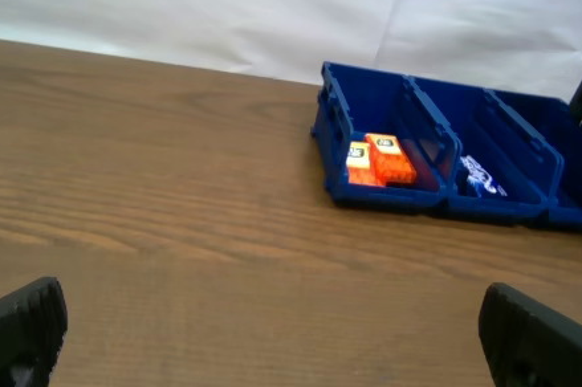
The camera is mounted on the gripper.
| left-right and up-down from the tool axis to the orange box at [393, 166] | 10 centimeters right and 12 centimeters down |
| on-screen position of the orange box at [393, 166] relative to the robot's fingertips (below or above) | above |
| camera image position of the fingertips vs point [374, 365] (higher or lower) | higher |
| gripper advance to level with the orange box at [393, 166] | 29 centimeters |
